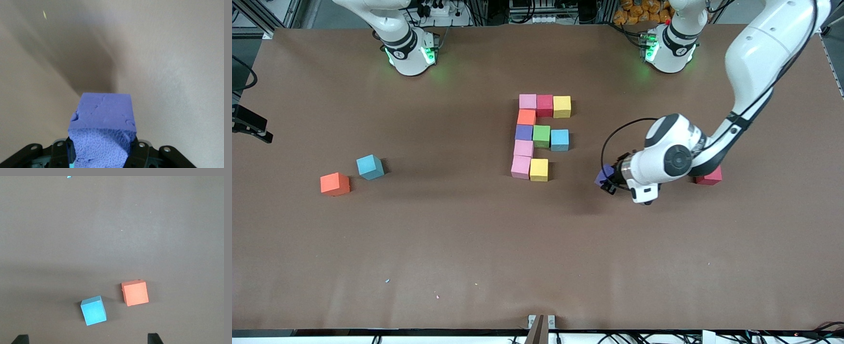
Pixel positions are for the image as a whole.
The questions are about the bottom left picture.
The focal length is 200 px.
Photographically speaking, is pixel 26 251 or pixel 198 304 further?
pixel 198 304

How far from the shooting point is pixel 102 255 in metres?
0.607

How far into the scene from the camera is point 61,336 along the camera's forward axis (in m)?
0.613

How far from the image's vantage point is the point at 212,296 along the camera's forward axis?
637mm

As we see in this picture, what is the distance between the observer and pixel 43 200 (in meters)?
0.586

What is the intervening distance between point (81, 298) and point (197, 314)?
0.367 meters

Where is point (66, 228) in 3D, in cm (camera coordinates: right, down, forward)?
(-13.6, -9.4, 59.6)

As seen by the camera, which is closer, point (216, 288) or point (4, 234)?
point (4, 234)

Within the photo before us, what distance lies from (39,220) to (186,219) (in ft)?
1.457

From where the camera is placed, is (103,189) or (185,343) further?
(185,343)

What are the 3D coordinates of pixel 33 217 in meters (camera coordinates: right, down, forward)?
(-0.234, -0.126, 0.587)

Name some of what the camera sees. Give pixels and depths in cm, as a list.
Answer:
- loose blue block (94,311): 55.9 cm

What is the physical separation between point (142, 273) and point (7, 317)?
0.437 meters

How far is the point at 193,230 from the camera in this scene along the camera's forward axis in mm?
621

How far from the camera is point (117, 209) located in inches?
23.73

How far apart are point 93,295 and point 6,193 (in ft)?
1.303

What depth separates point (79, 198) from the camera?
0.593 metres

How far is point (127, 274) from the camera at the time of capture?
0.615 metres
